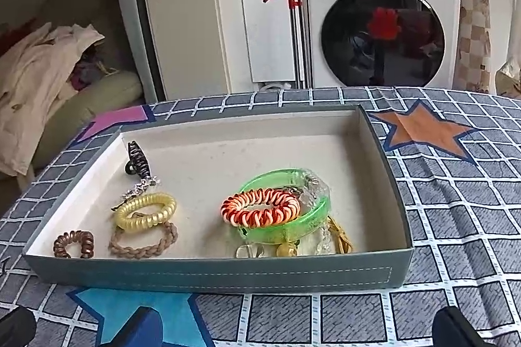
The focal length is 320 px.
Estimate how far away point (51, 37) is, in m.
0.867
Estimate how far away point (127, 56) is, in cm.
105.5
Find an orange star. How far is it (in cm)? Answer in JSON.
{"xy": [419, 124], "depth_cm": 36.5}
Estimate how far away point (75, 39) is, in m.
0.853
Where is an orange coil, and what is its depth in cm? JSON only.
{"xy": [283, 202], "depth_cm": 22.2}
